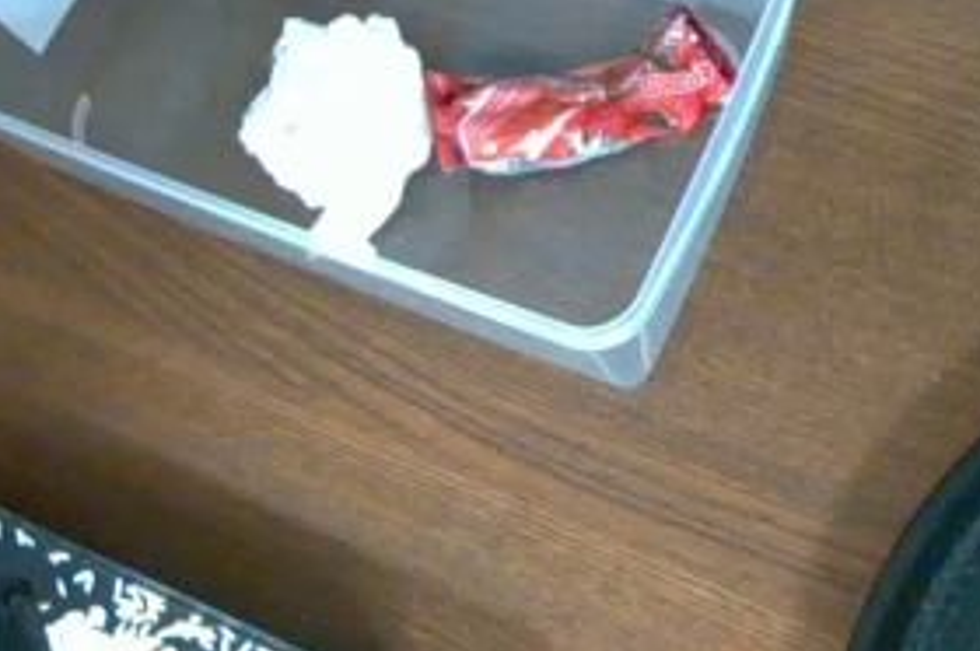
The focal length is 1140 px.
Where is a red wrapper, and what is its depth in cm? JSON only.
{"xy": [519, 124], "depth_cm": 43.5}
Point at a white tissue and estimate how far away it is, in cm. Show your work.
Pixel: (334, 134)
Opposite edges: (306, 205), (387, 18)
Span in pixels = sqrt((387 - 306)^2 + (205 - 18)^2) = 204 px
True span ≈ 8.0 cm
Distance = focal length * true span / span in pixels = 1140 * 8.0 / 204 = 44.7 cm
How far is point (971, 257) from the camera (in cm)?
42.0
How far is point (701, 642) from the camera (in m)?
0.380
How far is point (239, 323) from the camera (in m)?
0.447
